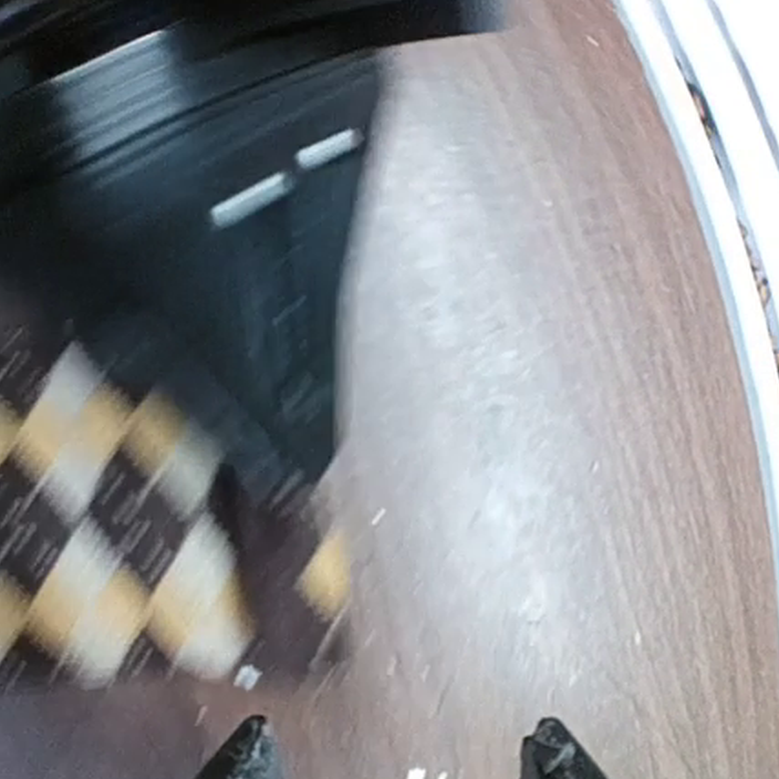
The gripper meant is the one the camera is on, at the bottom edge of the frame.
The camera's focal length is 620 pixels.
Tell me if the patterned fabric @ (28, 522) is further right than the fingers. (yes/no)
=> no
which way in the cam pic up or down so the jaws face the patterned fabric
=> up
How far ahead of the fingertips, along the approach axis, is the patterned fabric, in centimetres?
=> 3.3
